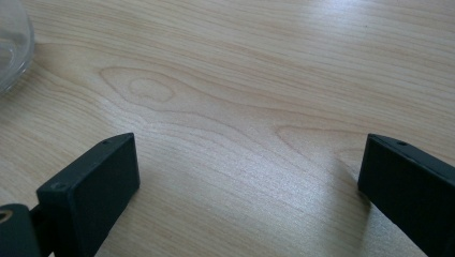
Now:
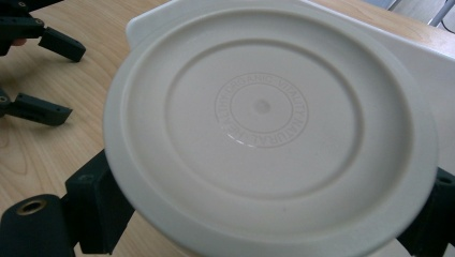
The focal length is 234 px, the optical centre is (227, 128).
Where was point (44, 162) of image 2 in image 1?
out of view
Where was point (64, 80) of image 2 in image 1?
out of view
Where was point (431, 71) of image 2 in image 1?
out of view
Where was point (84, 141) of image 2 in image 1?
out of view
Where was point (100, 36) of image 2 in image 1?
out of view
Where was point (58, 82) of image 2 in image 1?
out of view
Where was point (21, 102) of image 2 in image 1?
out of view
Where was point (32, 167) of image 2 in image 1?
out of view
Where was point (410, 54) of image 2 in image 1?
out of view
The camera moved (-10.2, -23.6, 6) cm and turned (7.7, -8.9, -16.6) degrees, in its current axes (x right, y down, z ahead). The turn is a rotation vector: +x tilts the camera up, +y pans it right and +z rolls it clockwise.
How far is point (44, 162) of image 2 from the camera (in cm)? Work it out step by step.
Match in image 1: out of view, so can't triangulate
Depth ≈ 20.1 cm
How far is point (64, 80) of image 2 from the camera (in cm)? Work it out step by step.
Match in image 1: out of view, so can't triangulate
Depth ≈ 26.1 cm
